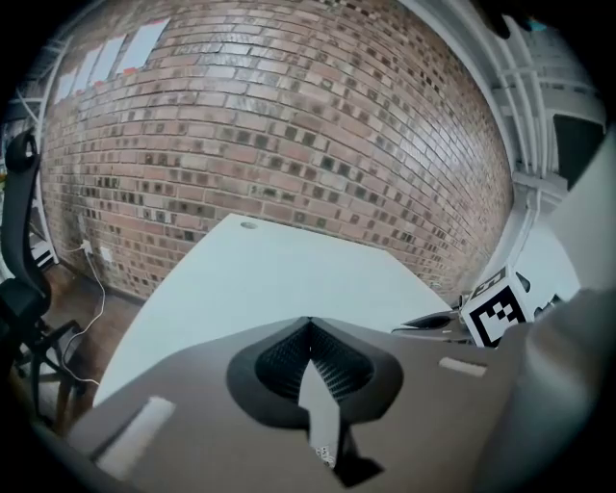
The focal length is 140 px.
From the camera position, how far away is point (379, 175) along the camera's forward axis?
578 millimetres

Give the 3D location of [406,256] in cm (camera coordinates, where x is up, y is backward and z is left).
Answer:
(-7.5, -84.4, -65.5)

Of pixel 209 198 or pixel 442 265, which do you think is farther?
pixel 442 265

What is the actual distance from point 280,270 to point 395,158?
0.692 metres

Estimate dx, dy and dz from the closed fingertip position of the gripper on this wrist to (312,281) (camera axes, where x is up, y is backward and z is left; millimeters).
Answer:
(-25, -198, -4)

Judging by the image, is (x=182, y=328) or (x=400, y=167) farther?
(x=400, y=167)

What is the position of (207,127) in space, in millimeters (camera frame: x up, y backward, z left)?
(422, -372, 356)

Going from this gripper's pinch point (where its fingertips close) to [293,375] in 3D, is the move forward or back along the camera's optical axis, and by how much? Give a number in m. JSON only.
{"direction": "back", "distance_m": 0.030}

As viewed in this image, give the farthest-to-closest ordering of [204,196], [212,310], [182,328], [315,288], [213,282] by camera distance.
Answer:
[204,196] → [315,288] → [213,282] → [212,310] → [182,328]

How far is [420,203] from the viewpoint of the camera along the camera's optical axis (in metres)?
0.684

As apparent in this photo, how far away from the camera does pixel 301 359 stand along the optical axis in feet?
0.298

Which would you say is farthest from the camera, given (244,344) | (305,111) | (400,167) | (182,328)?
(400,167)

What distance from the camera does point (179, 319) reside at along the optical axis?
13.6cm

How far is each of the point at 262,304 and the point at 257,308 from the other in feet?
0.035

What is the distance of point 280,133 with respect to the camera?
44.1 centimetres

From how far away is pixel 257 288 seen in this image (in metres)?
0.239

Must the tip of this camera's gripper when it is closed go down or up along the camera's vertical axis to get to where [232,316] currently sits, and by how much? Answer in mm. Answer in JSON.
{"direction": "down", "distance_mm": 44}

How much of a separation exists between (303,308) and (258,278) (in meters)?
0.100

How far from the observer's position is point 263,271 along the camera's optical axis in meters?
0.286

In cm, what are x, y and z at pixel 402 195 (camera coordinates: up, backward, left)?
(25.3, -64.3, -49.0)

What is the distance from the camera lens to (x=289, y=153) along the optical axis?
480mm

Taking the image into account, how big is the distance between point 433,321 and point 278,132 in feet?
2.186

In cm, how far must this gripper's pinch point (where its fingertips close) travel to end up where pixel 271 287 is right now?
16.3

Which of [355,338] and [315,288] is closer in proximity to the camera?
[355,338]

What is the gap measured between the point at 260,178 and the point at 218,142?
0.211 m

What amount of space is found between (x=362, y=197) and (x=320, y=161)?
0.804 feet

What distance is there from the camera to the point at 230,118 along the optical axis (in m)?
0.380
